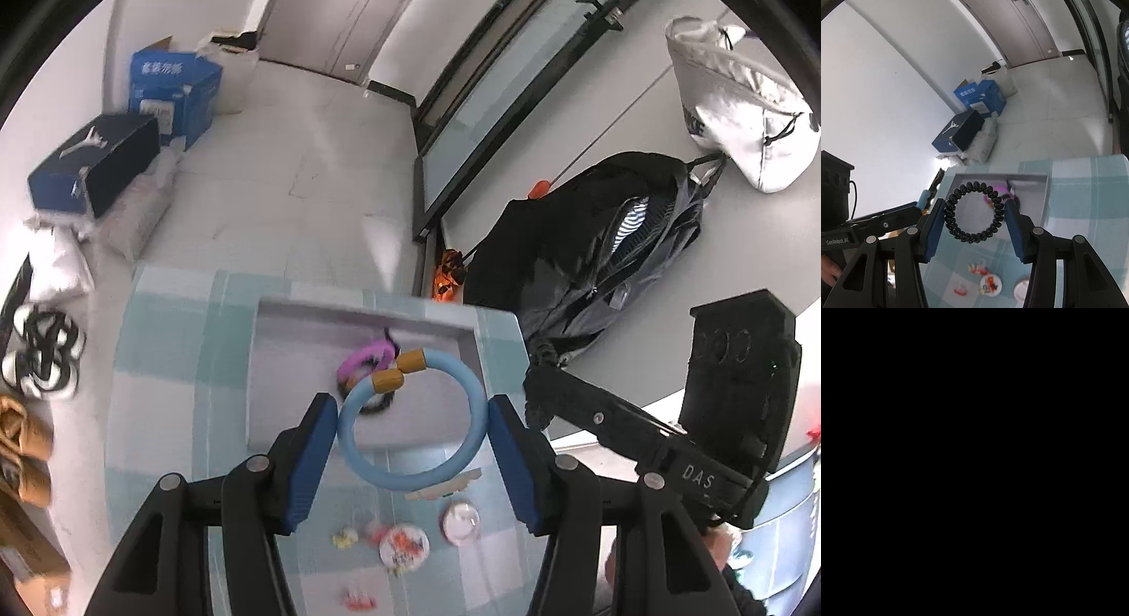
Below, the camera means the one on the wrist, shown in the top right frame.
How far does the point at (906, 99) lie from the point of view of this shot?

0.920 metres.

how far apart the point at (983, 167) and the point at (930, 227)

0.274 metres.

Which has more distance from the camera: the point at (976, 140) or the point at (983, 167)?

The point at (976, 140).

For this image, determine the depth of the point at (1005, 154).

0.932 metres.

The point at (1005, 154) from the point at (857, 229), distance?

0.905 metres.

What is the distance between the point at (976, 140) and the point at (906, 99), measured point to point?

0.585 metres.

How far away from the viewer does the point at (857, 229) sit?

0.078 metres.

